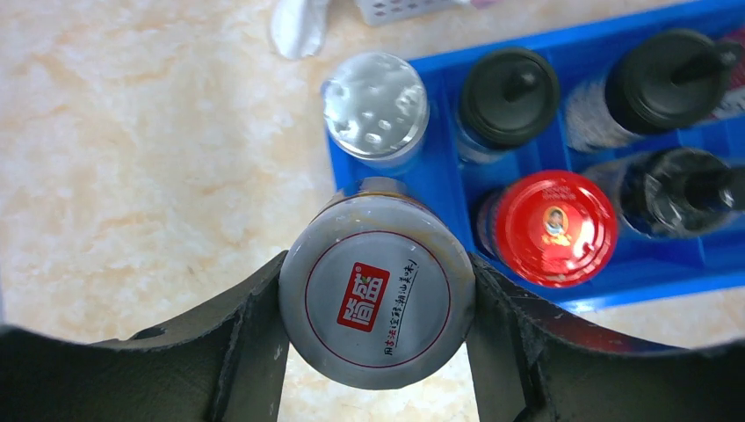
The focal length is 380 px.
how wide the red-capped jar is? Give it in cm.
6.8
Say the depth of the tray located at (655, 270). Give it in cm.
29.7
